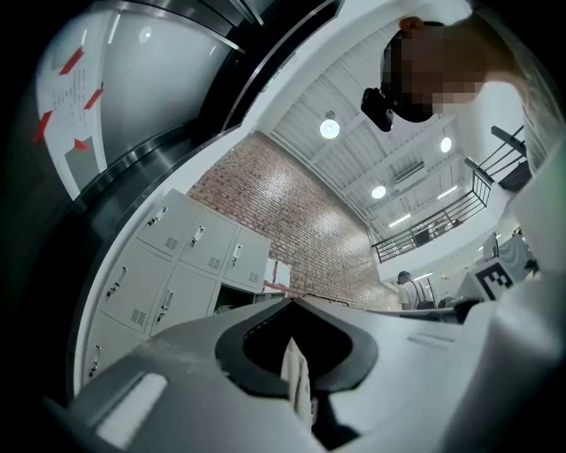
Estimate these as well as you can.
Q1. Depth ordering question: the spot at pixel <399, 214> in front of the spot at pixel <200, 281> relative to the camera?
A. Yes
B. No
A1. B

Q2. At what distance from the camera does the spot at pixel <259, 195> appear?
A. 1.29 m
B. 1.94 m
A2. B

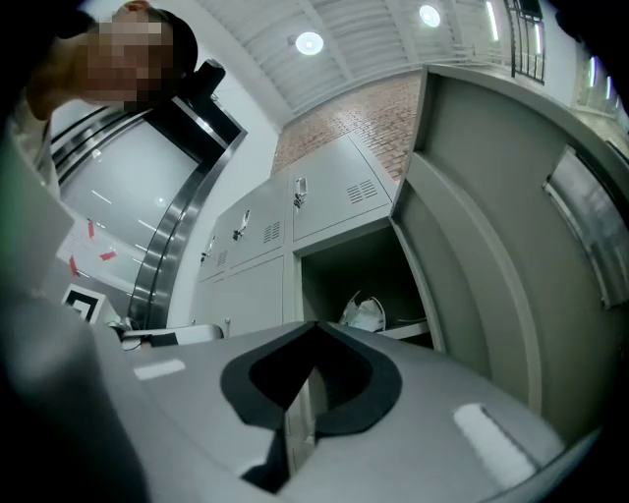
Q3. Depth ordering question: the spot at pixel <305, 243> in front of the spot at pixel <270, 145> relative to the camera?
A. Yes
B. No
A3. A

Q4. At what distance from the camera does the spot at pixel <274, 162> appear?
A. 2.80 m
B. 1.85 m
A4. B

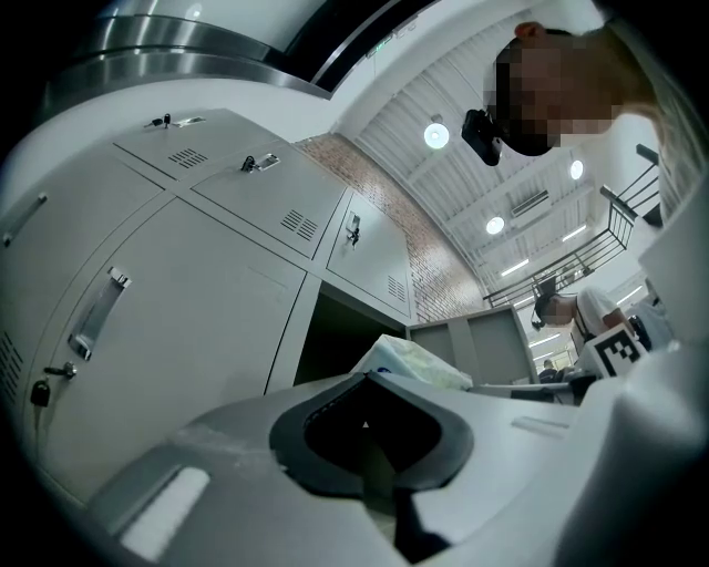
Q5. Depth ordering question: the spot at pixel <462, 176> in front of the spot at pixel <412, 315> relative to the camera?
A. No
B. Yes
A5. A

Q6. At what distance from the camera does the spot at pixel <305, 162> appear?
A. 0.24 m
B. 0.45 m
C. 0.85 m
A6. B

